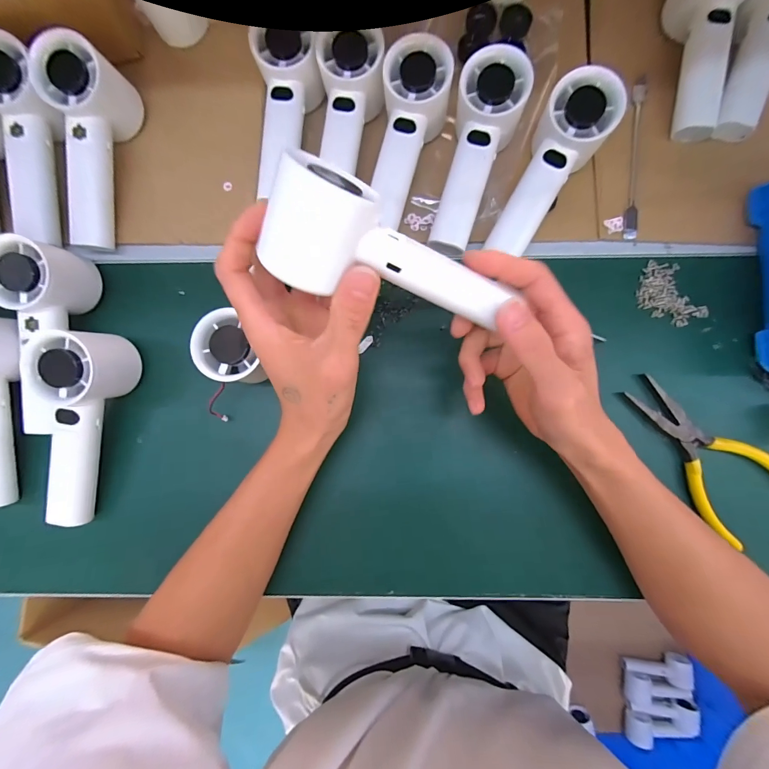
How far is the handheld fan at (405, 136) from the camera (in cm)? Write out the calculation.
Edge pixels: (425, 33), (390, 228)
Physical span ≈ 17.4 cm
Span in the image = sqrt((425 - 390)^2 + (228 - 33)^2) = 198 px
Focal length ≈ 360 px
Distance = focal length * physical span / span in the image = 360 * 17.4 / 198 = 31.6 cm
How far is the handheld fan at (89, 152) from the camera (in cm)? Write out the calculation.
Edge pixels: (59, 26), (112, 250)
Physical span ≈ 20.4 cm
Span in the image = sqrt((112 - 59)^2 + (250 - 26)^2) = 230 px
Distance = focal length * physical span / span in the image = 360 * 20.4 / 230 = 31.9 cm
